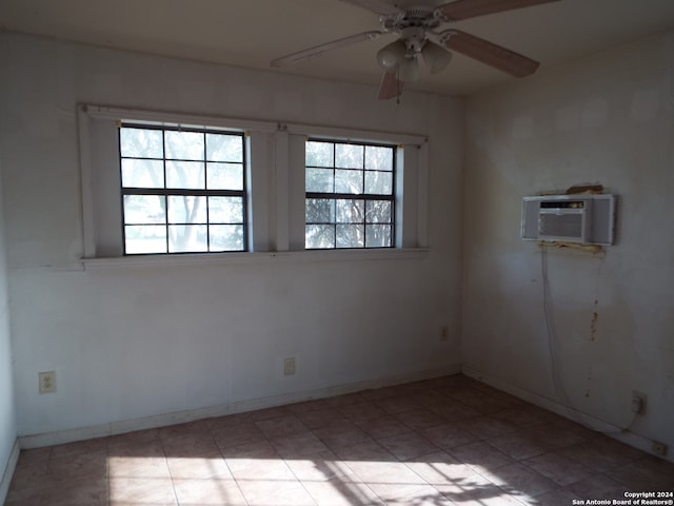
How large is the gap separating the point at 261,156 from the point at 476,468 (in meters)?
2.57

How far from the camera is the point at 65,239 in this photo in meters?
2.92

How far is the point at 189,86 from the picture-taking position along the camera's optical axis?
10.5ft

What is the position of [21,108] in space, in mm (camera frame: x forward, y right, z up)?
(2764, -1912, 878)

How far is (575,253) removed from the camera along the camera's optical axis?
3312 mm

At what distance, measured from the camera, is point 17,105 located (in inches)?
108

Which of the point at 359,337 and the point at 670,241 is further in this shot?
the point at 359,337

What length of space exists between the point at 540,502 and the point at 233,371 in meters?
2.19

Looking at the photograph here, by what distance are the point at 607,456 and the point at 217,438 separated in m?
2.52

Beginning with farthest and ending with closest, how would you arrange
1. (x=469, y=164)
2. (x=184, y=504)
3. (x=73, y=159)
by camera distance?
(x=469, y=164)
(x=73, y=159)
(x=184, y=504)

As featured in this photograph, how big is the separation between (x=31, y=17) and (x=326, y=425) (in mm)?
3124

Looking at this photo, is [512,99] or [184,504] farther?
[512,99]

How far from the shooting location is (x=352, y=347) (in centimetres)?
391

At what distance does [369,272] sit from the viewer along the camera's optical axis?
155 inches

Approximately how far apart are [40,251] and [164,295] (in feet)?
2.63

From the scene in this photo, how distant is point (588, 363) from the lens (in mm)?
3260

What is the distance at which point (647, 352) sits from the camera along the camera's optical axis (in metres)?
2.90

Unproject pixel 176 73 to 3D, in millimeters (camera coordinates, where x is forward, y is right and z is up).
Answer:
(3154, -1111, 1242)

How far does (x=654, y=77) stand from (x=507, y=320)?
206 centimetres

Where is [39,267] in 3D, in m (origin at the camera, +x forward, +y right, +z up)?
(2.87, -1.87, -0.09)

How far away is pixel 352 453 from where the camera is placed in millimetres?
2908

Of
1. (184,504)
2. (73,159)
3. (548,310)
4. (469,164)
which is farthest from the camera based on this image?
(469,164)

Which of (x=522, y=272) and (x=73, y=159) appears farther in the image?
(x=522, y=272)
